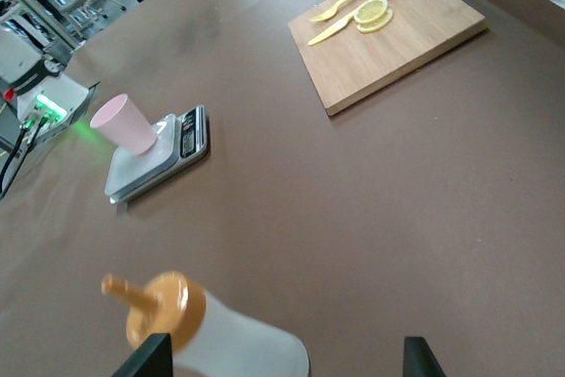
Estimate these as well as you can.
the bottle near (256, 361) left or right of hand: left
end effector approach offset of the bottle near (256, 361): 5 in
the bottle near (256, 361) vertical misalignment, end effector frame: 3 in down
